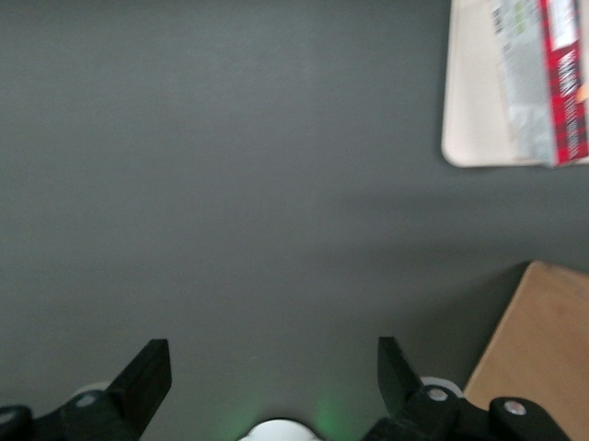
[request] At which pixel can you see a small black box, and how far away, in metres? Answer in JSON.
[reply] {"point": null, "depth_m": null}
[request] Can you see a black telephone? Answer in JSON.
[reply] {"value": false}
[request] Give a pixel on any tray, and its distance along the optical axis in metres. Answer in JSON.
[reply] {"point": [473, 93], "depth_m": 0.493}
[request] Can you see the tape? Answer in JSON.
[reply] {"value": false}
